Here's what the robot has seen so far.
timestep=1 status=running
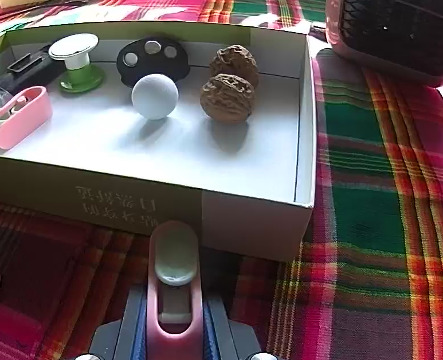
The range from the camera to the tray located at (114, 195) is 12.6 cm.
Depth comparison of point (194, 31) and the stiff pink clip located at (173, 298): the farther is point (194, 31).
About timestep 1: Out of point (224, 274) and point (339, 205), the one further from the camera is point (339, 205).
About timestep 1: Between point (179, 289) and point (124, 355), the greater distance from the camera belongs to point (179, 289).
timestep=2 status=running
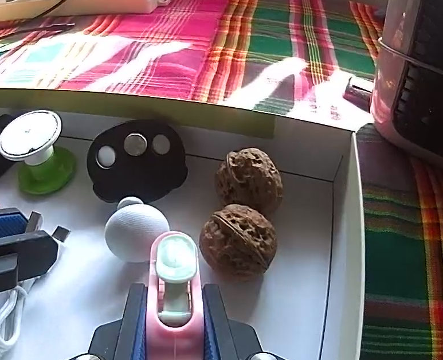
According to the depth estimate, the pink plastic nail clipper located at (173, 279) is 10.8 cm from the camera.
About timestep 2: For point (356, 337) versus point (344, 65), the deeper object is point (344, 65).
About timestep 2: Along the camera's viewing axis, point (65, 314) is 12.5 cm out.
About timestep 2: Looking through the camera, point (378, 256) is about 15.1 cm away.
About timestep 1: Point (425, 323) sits 11.9 cm from the camera.
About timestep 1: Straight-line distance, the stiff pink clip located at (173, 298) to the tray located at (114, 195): 4.5 cm.
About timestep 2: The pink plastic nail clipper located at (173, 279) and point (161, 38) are 23.8 cm apart.
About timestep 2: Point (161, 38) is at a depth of 28.6 cm.
